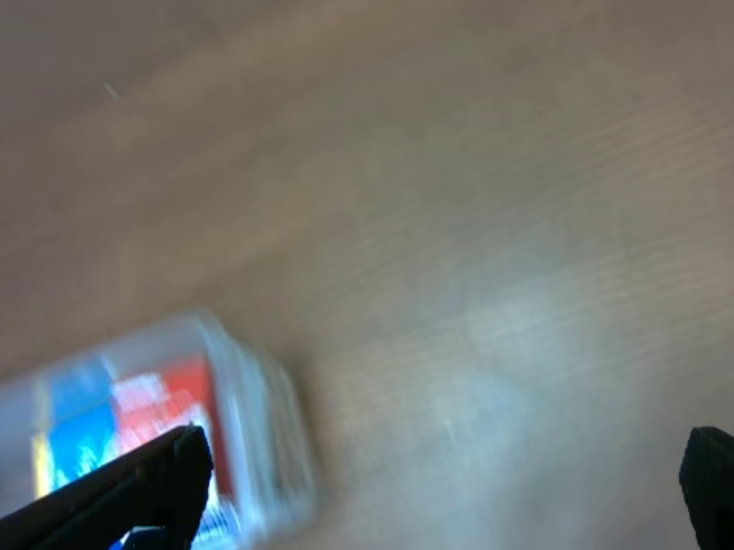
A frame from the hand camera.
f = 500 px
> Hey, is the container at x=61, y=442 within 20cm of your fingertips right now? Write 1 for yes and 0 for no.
0
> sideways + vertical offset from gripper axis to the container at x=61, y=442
left by 27.5cm / down by 18.9cm
